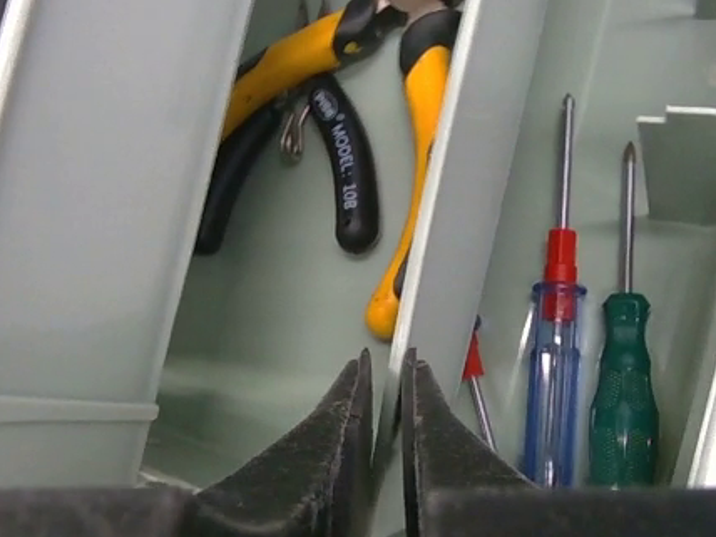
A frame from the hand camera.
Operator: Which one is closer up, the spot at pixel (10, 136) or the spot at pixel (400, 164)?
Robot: spot at pixel (10, 136)
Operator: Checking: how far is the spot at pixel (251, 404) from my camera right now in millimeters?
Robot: 249
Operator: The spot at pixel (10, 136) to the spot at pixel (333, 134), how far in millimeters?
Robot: 122
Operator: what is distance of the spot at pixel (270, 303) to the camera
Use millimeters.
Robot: 257
